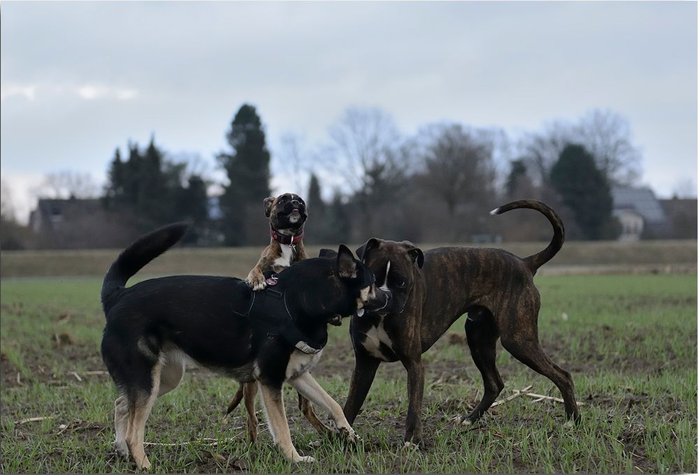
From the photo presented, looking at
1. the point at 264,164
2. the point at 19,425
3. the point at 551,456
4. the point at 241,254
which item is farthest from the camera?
the point at 264,164

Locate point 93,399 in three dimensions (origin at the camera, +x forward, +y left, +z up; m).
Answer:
(8.80, 3.00, -1.90)

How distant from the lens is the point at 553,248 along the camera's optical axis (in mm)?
6965

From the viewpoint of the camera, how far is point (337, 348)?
1411 centimetres

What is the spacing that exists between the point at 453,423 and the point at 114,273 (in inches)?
130

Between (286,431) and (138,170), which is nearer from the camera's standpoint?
(286,431)

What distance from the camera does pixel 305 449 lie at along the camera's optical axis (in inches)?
250

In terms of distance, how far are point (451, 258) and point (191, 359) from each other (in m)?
2.40

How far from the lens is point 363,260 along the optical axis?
6.18 metres

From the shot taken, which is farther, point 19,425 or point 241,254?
point 241,254

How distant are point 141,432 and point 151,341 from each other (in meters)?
0.72

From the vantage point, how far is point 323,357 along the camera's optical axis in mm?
13078

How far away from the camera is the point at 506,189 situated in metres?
79.4

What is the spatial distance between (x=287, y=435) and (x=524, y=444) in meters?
1.89

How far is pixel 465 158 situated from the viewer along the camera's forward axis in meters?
78.8

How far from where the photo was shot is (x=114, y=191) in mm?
66688

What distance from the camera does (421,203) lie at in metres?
71.1

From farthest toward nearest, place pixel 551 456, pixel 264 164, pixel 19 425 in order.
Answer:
pixel 264 164 > pixel 19 425 > pixel 551 456

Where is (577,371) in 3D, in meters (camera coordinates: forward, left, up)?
(11.10, -3.36, -1.98)

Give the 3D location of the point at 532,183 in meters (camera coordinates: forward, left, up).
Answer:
(77.75, -18.92, 5.61)

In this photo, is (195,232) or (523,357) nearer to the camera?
(523,357)

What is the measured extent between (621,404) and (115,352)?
486 cm

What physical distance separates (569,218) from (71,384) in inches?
2363
